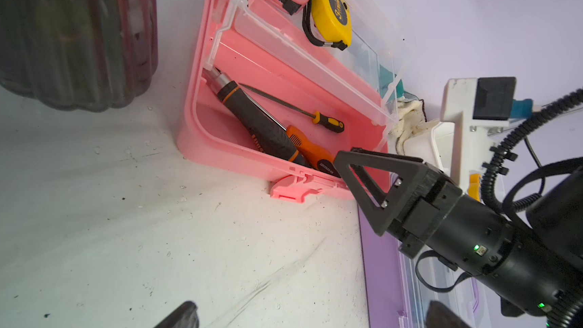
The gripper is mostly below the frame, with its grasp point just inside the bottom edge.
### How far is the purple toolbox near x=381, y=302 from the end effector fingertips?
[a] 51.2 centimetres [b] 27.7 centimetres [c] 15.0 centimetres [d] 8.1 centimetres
[b] 27.7 centimetres

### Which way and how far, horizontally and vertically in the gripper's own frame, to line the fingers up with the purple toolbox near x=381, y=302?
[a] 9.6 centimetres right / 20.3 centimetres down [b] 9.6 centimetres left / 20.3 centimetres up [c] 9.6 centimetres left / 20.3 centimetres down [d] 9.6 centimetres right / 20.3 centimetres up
[a] 9.6 centimetres right / 20.3 centimetres down

